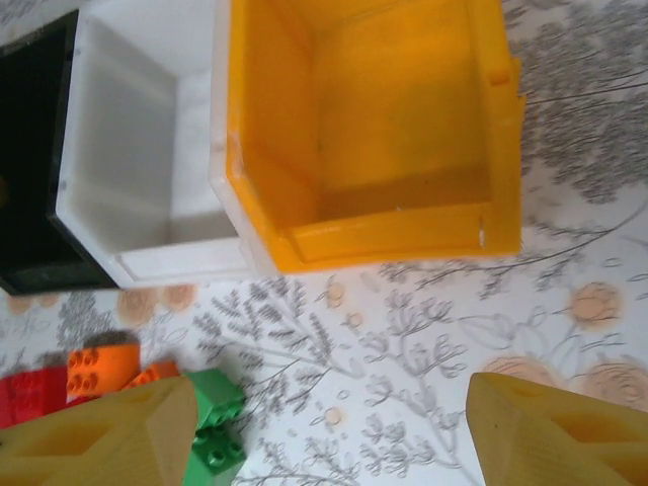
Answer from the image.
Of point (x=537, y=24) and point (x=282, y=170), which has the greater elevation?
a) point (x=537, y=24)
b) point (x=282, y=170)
b
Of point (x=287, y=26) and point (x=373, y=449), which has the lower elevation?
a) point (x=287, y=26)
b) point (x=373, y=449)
b
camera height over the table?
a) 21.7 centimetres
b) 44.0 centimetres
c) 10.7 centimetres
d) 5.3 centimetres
a
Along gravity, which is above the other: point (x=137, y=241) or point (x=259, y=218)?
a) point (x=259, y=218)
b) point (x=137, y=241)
a
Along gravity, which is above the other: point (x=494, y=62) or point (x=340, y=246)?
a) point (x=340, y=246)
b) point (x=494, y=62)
b
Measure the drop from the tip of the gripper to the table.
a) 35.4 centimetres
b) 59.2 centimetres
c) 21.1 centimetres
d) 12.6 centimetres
d
